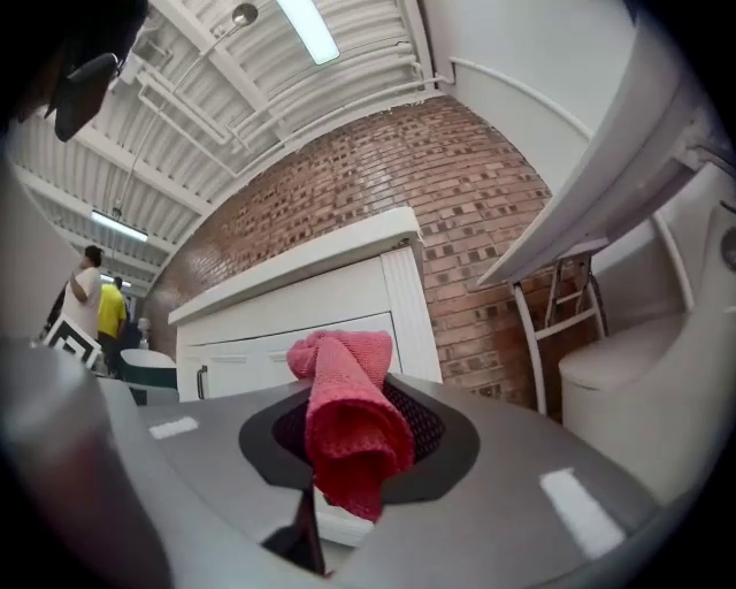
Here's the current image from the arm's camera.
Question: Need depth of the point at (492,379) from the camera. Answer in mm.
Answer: about 551 mm

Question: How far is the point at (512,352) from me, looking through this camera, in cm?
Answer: about 54.5 cm

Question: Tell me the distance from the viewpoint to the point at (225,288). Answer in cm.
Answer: about 34.3 cm

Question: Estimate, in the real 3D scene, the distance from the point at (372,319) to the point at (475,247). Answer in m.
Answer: about 0.663 m

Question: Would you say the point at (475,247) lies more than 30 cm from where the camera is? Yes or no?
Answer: yes

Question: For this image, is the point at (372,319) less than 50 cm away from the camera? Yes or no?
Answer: yes

